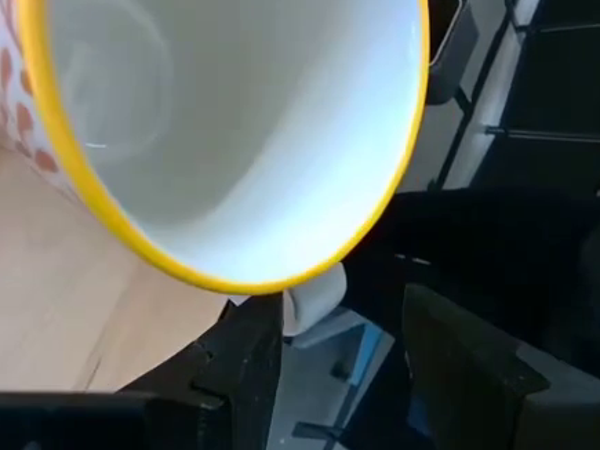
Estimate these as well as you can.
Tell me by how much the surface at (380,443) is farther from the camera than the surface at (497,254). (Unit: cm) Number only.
96.7
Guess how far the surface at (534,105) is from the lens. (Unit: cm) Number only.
210.1
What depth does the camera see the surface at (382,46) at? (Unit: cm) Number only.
10.4
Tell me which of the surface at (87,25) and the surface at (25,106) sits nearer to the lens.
surface at (25,106)
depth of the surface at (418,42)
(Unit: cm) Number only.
10.1
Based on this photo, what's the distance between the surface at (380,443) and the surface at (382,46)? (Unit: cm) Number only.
182.5
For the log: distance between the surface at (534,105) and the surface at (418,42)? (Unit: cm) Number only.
234.0
